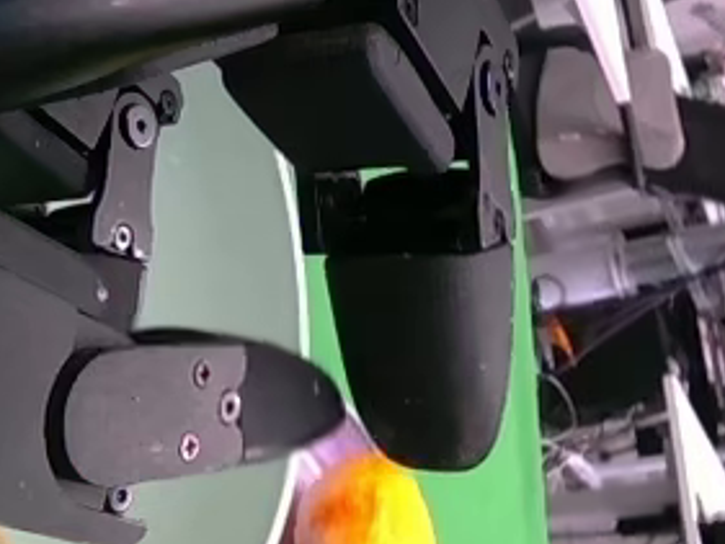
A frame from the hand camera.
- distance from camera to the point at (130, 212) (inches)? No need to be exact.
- 5 inches
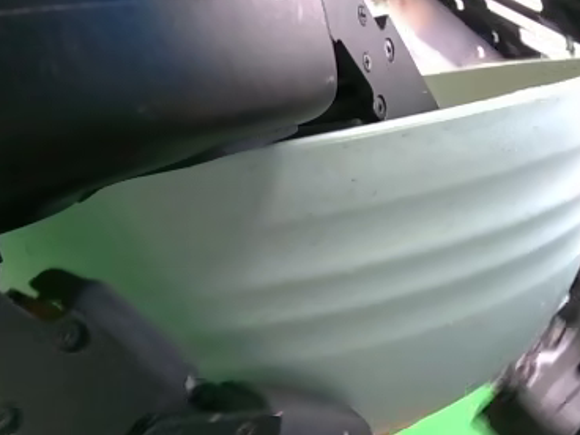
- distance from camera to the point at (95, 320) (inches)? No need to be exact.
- 4 inches
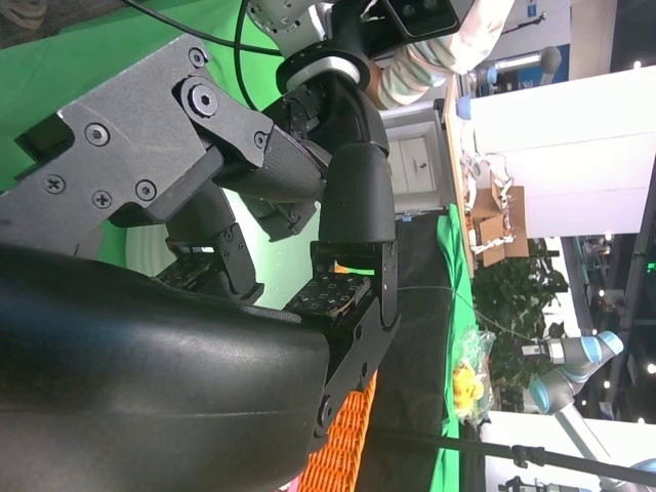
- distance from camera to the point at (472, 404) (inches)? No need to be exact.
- 42 inches
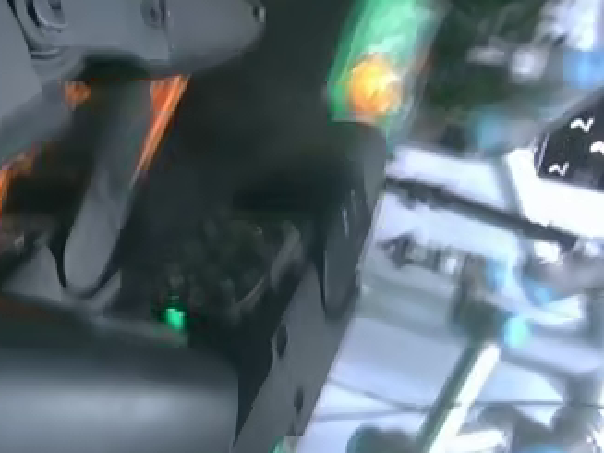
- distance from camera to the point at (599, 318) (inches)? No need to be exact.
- 70 inches
